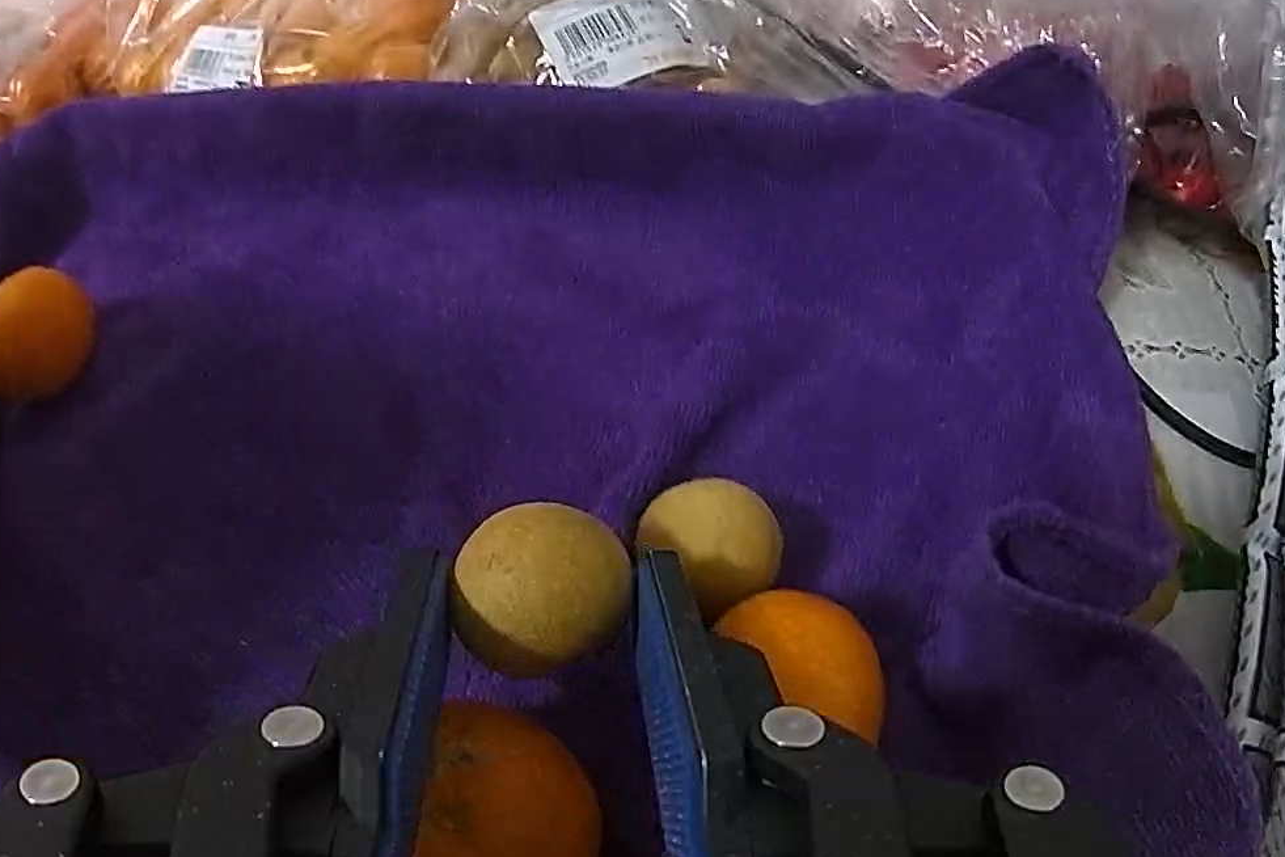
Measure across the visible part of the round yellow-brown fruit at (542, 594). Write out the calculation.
Real span ≈ 2.6 cm
Edges: (542, 502), (542, 676)
Span in the image = 676 − 502 = 174 px
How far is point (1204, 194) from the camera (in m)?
0.181
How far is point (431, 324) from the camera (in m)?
0.201
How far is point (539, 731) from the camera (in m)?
0.111
